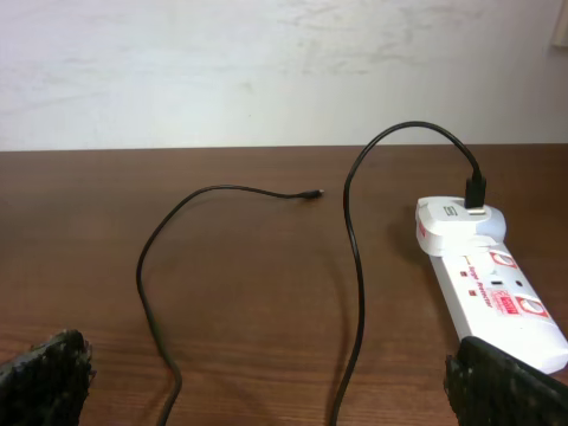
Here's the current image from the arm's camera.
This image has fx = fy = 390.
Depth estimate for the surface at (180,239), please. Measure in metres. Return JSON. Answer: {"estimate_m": 0.424}
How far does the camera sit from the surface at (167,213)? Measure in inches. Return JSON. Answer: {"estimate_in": 18.5}
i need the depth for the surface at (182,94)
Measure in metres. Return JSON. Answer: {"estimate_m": 0.594}
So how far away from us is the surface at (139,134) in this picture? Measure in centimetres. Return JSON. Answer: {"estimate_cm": 63.4}
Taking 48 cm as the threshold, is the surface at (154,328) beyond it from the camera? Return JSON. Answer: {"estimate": false}
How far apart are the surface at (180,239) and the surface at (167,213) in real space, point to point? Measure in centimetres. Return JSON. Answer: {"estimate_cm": 6.2}
